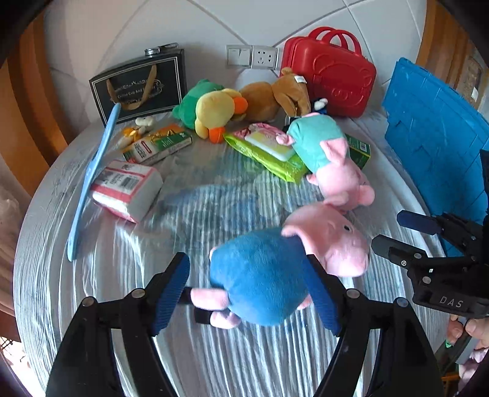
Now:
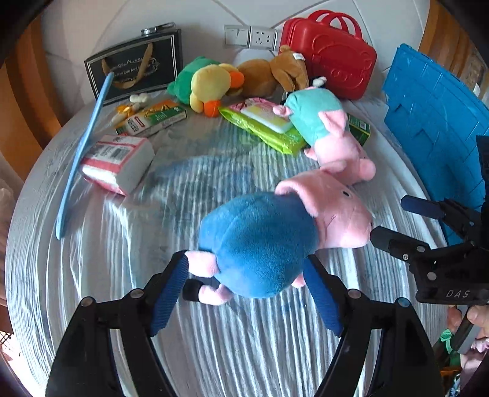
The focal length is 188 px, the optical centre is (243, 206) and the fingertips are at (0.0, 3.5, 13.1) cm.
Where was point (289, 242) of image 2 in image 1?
[293, 281]
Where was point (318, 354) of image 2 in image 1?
[318, 369]
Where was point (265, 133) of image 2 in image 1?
[269, 162]
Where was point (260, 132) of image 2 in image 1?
[264, 161]
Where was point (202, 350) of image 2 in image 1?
[212, 366]
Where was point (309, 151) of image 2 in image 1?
[311, 177]
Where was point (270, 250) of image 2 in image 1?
[276, 288]
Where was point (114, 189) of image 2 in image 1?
[125, 216]
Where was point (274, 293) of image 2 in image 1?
[279, 322]
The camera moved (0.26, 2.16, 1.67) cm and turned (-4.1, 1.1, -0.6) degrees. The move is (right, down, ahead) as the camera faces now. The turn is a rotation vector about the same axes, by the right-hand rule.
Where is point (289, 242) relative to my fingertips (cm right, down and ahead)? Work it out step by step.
Match in image 1: (293, 281)
Lens distortion: too large to triangulate
Depth ≈ 14.3 cm
Right of the camera ≈ 3.7 cm
Down from the camera ≈ 2.9 cm
From the fingertips = (right, down, depth) - fingertips = (3.7, 2.9, 14.3) - (0.0, 3.5, 13.1) = (3.7, -0.6, 1.2) cm
Between the fingers? maybe
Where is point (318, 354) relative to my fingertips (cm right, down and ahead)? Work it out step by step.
Match in image 1: (318, 369)
Lens distortion: too large to triangulate
Depth ≈ 15.5 cm
Right of the camera ≈ 8.7 cm
Down from the camera ≈ 17.3 cm
From the fingertips = (right, down, depth) - fingertips = (8.7, 17.3, 15.5) - (0.0, 3.5, 13.1) = (8.7, 13.8, 2.4) cm
Between the fingers? no
